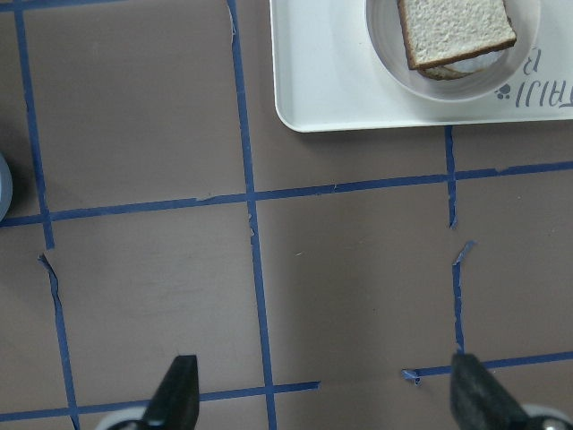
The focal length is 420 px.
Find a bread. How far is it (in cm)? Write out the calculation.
Pixel: (457, 27)
Edge pixels: (404, 39), (516, 39)
Apparent span = 516 - 404 = 112 px
Actual span ~ 11.3 cm
Distance = focal length * actual span / apparent span = 420 * 11.3 / 112 = 42.4 cm
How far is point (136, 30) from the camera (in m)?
0.468
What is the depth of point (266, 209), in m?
0.490
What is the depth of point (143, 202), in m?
0.484
